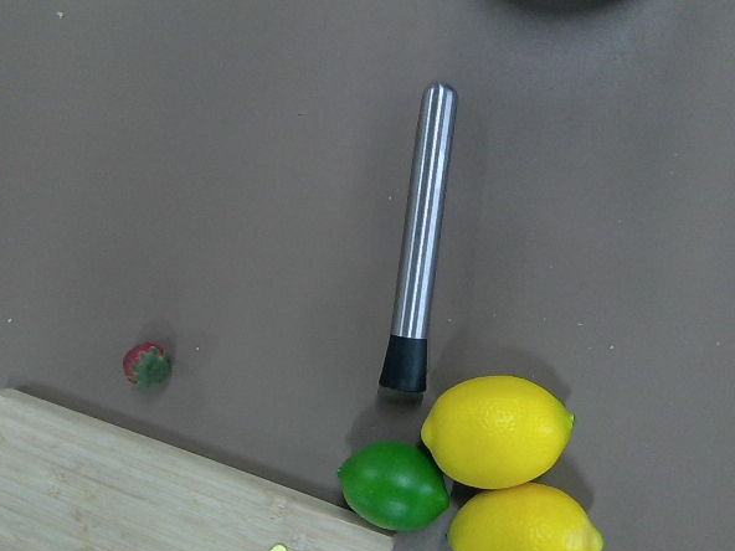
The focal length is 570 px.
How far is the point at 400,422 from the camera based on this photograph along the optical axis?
0.40m

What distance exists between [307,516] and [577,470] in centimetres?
18.6

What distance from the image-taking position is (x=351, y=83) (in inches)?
16.24

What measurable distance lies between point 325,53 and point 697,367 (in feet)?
1.08

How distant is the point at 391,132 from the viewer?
1.331 ft

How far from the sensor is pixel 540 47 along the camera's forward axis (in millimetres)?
385

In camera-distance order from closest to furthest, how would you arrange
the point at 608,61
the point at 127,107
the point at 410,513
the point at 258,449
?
the point at 410,513 → the point at 608,61 → the point at 258,449 → the point at 127,107

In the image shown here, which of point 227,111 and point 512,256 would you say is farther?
point 227,111

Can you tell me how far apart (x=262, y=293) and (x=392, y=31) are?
0.21 meters

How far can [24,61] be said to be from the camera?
0.47 meters

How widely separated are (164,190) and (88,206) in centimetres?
6.6

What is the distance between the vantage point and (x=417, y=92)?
0.40 metres

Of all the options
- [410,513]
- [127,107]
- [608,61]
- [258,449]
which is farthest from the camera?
[127,107]

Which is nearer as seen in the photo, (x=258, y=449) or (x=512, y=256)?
(x=512, y=256)

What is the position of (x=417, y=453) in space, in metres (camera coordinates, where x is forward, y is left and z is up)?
(0.368, -0.032, -0.114)

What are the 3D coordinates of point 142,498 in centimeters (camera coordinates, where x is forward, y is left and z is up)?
(42.5, 16.6, -16.4)

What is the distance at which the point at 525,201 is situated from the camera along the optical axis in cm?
38.6

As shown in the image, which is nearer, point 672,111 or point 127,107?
point 672,111

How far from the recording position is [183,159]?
440mm

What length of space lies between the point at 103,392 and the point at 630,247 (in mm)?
400

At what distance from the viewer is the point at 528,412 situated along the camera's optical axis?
334mm

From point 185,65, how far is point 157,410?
0.26 m

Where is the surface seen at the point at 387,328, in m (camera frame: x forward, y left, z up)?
(0.403, -0.014, -0.037)
